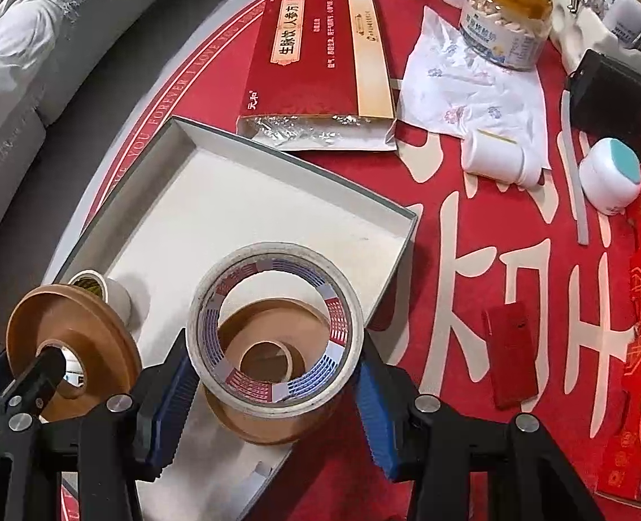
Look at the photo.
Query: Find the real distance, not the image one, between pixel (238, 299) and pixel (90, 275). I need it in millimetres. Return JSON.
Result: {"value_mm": 109}
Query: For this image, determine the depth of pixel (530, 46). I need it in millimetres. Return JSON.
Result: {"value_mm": 261}
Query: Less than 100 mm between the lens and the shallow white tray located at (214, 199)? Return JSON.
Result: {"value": false}
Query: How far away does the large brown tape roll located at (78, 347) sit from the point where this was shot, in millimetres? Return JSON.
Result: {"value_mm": 133}
